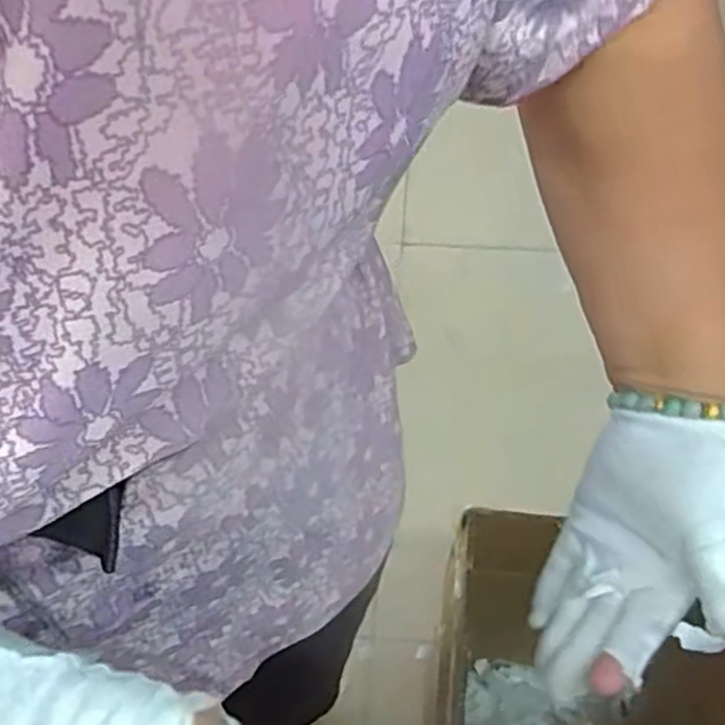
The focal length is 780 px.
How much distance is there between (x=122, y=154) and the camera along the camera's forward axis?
16.5 centimetres

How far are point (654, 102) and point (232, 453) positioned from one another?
0.227 metres

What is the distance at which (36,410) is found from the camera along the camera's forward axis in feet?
0.604

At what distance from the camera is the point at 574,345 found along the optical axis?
1505mm

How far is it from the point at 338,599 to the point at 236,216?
31.0 cm

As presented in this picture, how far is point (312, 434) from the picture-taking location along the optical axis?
13.66 inches

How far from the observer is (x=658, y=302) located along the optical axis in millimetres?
364

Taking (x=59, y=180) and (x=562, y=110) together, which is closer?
(x=59, y=180)

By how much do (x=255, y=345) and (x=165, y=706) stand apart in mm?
108

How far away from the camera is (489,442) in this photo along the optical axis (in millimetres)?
1505

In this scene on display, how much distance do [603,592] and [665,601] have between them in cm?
3.2

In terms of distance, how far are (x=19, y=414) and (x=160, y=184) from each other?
2.55 inches

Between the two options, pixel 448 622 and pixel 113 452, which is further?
pixel 448 622

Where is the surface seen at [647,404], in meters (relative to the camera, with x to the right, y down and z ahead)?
(0.140, 0.022, 0.377)

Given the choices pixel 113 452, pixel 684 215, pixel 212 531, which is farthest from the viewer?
pixel 684 215

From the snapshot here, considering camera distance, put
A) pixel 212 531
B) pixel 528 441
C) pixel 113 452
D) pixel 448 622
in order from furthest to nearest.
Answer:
pixel 528 441, pixel 448 622, pixel 212 531, pixel 113 452

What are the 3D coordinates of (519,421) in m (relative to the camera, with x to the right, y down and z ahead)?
(0.306, 0.123, 1.497)

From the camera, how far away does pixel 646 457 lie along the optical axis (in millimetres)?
372

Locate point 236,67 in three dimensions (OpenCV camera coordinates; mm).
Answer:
(-25, -58, 166)

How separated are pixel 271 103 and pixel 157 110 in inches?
0.95

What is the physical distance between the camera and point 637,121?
1.124 ft

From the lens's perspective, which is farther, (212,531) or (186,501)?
(212,531)

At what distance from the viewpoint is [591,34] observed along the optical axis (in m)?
0.312
